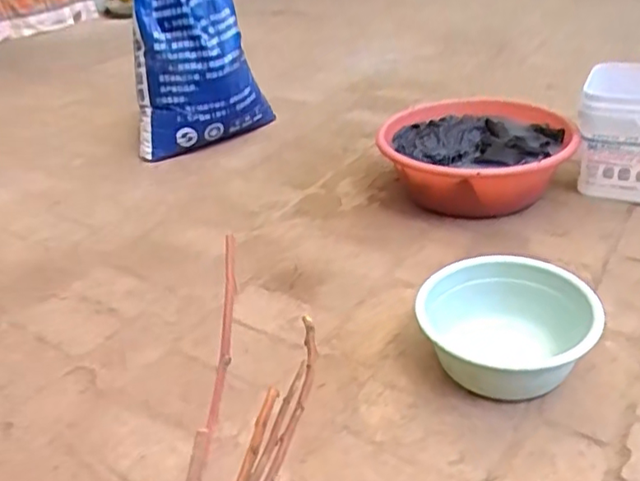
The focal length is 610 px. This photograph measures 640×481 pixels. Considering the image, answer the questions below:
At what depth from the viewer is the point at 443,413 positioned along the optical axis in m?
0.91

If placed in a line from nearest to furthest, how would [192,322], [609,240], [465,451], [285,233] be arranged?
[465,451] < [192,322] < [609,240] < [285,233]

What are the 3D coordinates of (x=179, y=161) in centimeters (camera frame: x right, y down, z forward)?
(-40.0, -22.4, 173.8)

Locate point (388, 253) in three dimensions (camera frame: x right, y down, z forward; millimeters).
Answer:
(142, 26, 1257)

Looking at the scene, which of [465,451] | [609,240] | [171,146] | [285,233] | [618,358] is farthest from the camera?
[171,146]

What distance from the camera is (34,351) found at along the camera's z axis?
44.99 inches

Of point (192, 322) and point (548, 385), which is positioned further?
point (192, 322)

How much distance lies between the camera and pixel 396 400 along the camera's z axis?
95.0 centimetres

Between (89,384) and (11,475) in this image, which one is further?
(89,384)

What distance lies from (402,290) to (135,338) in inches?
20.57

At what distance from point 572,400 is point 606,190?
61.6 cm

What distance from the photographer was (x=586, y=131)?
1.30 metres

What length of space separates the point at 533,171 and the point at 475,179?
12.3 centimetres

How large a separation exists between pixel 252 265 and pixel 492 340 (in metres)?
0.54

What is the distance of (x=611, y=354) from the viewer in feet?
3.20

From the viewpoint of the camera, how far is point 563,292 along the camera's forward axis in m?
0.94

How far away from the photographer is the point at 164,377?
1045 mm

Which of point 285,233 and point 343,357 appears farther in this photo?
point 285,233

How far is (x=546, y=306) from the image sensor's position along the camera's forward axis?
3.121 ft

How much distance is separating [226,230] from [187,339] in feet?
1.39

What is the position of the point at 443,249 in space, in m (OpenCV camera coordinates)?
(0.256, 0.018, 1.261)

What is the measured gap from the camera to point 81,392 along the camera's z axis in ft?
3.41

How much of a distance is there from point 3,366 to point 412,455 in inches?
29.89
